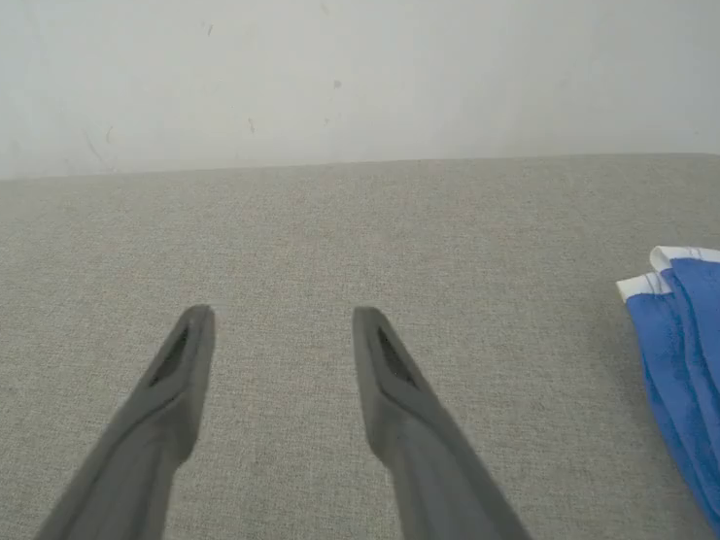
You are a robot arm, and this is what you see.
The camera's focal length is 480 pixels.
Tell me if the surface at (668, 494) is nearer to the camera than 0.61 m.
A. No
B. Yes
B
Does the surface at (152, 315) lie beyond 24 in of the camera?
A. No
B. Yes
A
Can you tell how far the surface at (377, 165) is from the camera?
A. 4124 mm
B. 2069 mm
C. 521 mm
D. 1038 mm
C
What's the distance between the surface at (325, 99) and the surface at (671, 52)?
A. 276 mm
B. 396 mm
B
